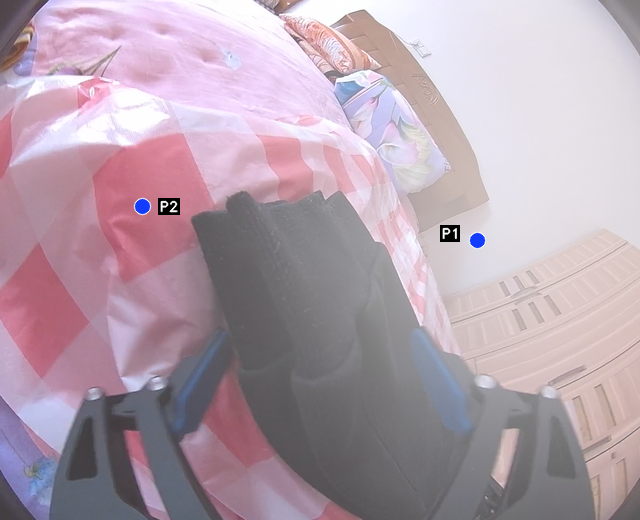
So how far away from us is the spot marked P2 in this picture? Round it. 8 centimetres
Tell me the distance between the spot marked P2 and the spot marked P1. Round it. 202 centimetres
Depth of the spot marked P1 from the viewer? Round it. 165 centimetres
